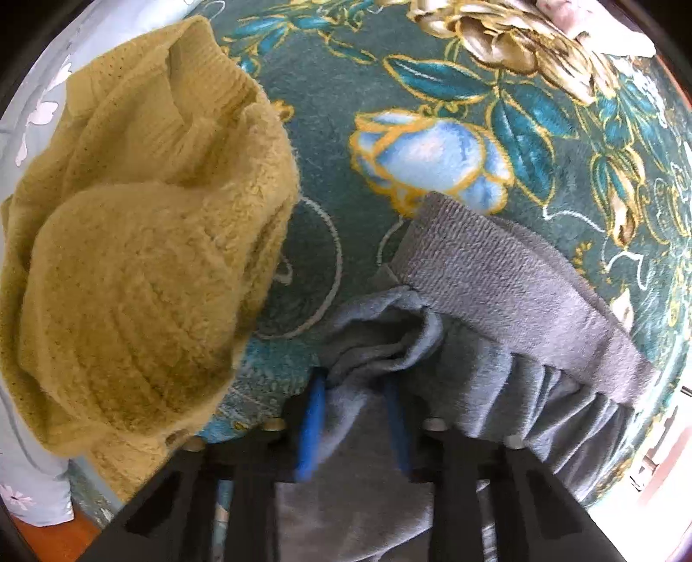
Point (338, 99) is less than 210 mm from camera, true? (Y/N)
Y

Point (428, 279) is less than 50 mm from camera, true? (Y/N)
N

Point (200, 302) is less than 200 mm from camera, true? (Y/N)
Y

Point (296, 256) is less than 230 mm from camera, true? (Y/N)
Y

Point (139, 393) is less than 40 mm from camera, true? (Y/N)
N

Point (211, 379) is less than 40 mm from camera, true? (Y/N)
N

